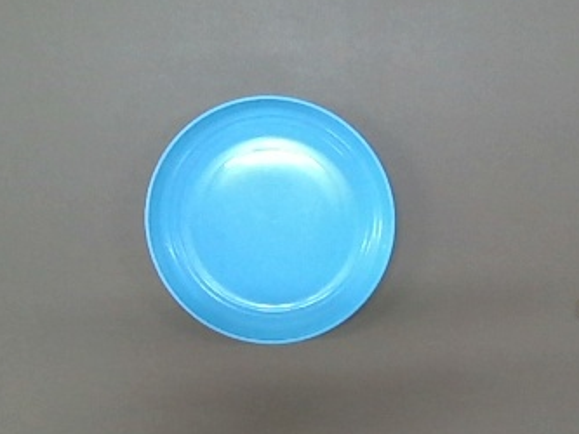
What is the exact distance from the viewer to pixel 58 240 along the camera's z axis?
575 mm

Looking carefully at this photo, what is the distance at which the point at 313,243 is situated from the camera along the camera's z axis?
1.826 feet

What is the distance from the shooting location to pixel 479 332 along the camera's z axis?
56.3 centimetres

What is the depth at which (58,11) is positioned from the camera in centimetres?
56.0

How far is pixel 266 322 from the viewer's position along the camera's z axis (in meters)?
0.555

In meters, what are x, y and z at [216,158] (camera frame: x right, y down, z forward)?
(-0.058, -0.046, 0.556)

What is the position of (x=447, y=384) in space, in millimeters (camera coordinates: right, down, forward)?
(138, 146, 569)

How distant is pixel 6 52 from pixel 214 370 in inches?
12.18

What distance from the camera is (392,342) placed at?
0.568m

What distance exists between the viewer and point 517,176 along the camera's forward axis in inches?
21.71

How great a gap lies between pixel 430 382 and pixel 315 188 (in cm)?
19.5

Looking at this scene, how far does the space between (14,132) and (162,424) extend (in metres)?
0.274

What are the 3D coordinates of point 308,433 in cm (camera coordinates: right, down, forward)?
(1.7, 19.0, 57.8)

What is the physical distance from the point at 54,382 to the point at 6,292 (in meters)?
0.088

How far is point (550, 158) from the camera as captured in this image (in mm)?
549

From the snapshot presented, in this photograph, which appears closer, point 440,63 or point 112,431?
point 440,63

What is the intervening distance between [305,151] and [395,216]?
91 mm

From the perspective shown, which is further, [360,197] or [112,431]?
[112,431]

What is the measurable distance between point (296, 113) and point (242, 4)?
0.098m

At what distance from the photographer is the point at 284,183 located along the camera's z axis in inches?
21.85
